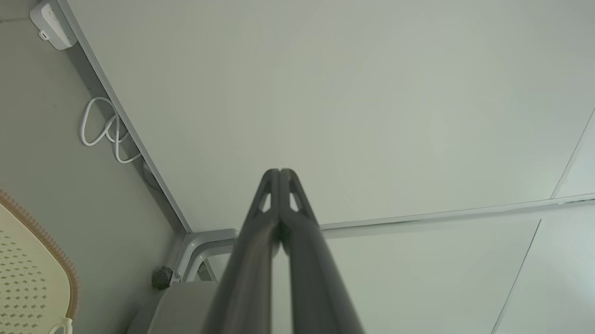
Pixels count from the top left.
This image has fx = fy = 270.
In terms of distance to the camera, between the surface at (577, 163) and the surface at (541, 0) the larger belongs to the surface at (577, 163).
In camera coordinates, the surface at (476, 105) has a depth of 650 mm.
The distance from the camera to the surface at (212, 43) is 563 mm.
